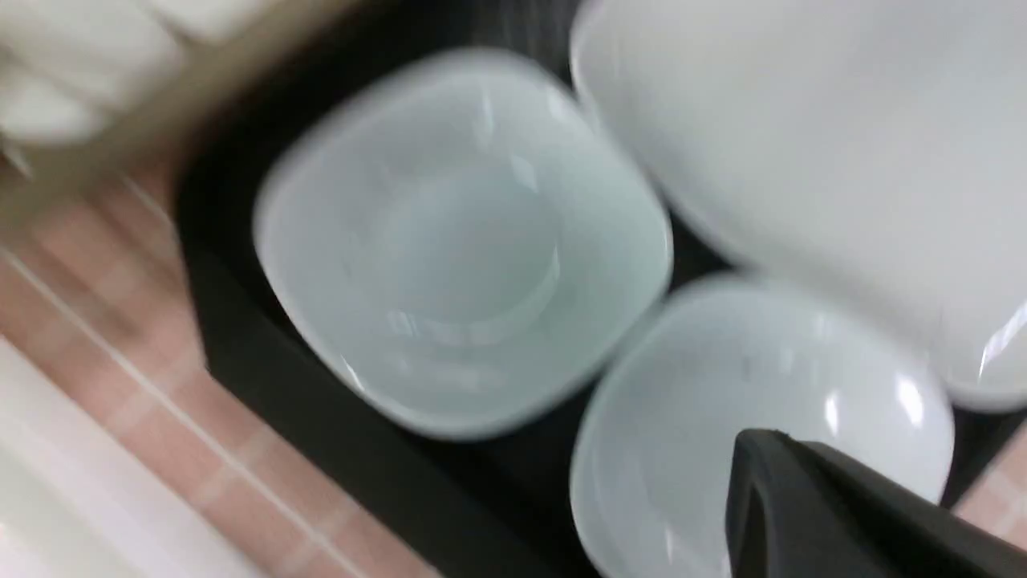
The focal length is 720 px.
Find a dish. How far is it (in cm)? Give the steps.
Location: (750, 358)
Opposite edges: (571, 478), (917, 356)
Size in pixels = sqrt((917 - 571)^2 + (478 - 356)^2) = 367 px
Actual size ≈ 14.1 cm
Depth = focal length * actual size / size in pixels = 720 * 14.1 / 367 = 27.7 cm
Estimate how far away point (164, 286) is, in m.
0.253
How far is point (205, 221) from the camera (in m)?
0.250
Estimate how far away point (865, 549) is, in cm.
8.4
